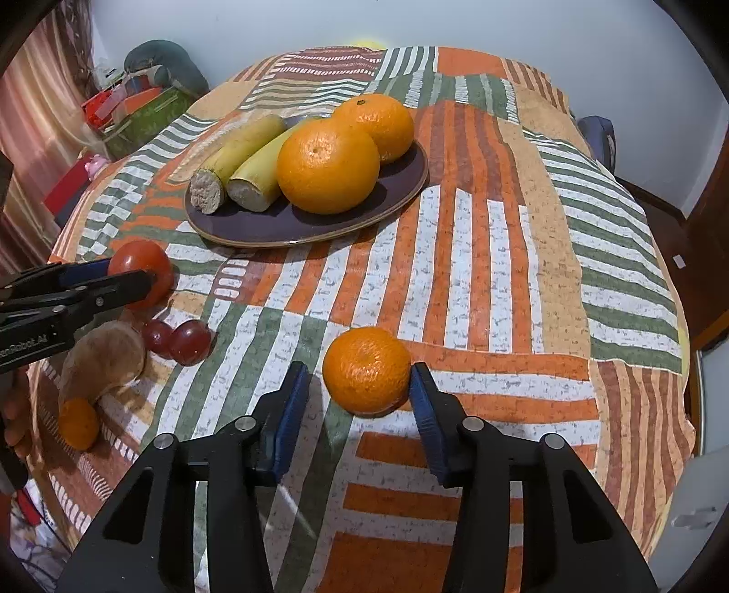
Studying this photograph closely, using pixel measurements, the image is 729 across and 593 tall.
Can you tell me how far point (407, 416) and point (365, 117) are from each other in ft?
0.607

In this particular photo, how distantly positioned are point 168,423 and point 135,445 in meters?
0.031

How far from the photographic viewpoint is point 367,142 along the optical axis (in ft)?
0.486

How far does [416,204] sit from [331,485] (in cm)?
16.2

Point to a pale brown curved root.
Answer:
(103, 360)

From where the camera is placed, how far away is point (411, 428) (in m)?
0.111

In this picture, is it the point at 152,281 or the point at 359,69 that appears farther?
the point at 359,69

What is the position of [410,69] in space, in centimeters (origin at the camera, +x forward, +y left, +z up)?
(33.3, -8.7, 37.6)

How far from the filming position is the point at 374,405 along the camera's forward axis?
10.6 cm

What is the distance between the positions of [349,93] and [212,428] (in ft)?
1.359

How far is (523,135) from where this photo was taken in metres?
0.237

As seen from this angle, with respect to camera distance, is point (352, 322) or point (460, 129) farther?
point (460, 129)

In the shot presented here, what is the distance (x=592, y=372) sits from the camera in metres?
0.108

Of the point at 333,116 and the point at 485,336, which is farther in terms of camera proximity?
the point at 333,116

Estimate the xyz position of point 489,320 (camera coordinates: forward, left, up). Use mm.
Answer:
(135, -69, -9)

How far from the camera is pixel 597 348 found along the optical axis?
0.378 feet

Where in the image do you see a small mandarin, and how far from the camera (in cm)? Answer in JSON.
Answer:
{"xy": [367, 365], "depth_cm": 10.5}

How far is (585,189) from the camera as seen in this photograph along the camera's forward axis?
171 millimetres

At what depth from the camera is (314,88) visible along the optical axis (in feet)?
1.119
